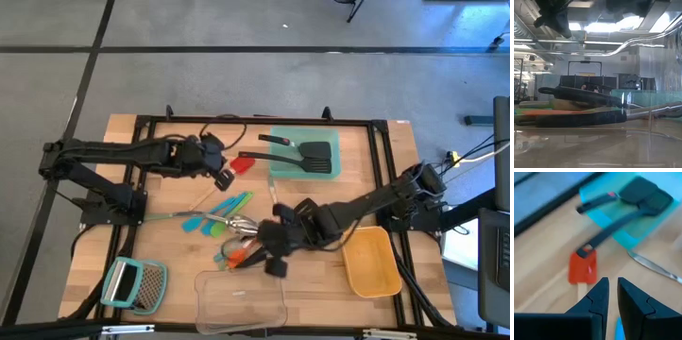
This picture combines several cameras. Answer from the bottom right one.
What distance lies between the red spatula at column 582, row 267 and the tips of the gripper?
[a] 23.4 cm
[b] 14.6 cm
[a]
